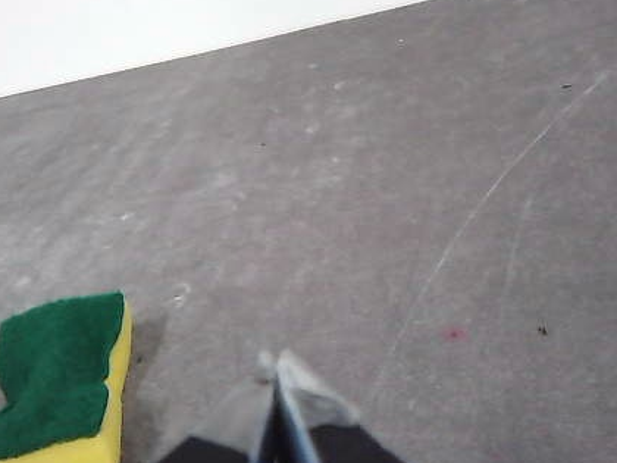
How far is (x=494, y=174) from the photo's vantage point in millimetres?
408

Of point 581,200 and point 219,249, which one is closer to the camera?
point 581,200

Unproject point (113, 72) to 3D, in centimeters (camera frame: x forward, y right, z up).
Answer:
(81.3, -24.0, 19.6)

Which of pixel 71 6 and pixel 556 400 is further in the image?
pixel 71 6

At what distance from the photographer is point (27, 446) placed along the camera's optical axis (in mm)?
255

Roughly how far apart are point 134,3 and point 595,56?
50.2 centimetres

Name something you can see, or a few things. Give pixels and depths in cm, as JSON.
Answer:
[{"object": "sponge", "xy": [47, 394], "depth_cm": 28.0}]

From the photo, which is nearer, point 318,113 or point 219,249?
point 219,249

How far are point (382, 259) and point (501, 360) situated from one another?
0.10 m

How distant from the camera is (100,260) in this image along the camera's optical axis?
0.44 meters

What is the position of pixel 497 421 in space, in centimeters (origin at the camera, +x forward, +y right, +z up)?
(26.1, 7.3, -7.4)

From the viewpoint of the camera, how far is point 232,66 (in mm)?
714

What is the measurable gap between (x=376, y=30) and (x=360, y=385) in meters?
0.49

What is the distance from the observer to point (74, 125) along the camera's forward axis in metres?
0.68

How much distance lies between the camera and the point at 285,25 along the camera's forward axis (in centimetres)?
76.2

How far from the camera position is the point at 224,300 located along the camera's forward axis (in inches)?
14.46

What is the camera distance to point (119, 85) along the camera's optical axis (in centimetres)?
75.8

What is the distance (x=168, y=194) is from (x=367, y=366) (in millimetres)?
252
